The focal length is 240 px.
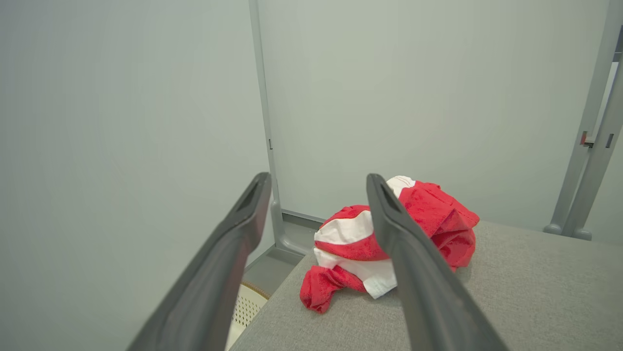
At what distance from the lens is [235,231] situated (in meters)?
0.074

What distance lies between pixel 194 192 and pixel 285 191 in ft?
1.687

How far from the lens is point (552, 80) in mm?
540

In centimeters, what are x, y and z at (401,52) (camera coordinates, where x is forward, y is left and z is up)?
(68.1, -26.4, 33.4)

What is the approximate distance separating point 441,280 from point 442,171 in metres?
0.759

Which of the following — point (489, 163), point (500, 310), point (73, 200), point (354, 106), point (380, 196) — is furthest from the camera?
point (354, 106)

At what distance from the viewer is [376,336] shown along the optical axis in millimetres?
259

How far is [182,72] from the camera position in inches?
19.59

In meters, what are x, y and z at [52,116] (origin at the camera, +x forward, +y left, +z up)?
(0.339, 0.390, 0.078)

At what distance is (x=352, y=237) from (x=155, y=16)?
0.528 m

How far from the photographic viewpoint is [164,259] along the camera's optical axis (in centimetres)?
53.3

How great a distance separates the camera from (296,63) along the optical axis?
84.6cm

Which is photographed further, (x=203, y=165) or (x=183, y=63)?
(x=203, y=165)

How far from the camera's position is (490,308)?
10.67 inches

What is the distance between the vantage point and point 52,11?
0.315 metres

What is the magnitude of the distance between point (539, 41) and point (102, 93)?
922 millimetres

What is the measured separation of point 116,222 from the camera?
0.439 m

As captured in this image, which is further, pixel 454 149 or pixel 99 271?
pixel 454 149

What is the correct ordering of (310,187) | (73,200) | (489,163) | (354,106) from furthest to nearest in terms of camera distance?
(310,187) > (354,106) > (489,163) > (73,200)

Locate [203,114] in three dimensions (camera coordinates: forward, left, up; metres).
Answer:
(0.557, 0.251, 0.127)

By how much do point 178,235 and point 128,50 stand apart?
394mm

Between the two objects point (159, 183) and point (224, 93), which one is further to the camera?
point (224, 93)

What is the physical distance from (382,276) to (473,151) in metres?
0.560
